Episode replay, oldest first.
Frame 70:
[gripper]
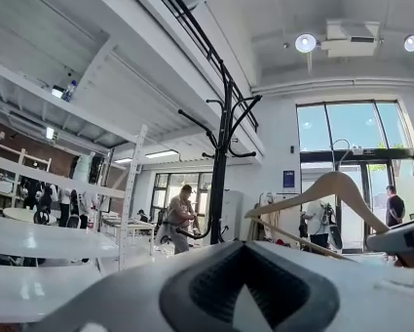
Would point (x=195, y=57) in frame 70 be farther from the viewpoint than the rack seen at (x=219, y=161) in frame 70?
Yes
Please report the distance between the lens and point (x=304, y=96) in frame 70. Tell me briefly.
Around 3.40 metres.
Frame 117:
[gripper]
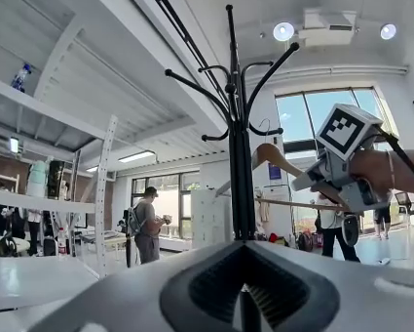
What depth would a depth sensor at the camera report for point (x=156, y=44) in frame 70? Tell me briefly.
Looks like 1.10 metres.
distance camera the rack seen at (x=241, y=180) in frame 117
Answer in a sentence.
It's about 0.32 metres away.
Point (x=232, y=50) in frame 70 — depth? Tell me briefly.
Roughly 3.00 metres from the viewpoint.
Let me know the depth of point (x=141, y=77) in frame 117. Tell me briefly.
1.33 metres from the camera.
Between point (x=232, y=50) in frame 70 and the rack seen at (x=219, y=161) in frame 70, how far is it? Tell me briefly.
Close to 3.75 metres.
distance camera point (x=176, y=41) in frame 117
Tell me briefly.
About 1.19 metres from the camera.
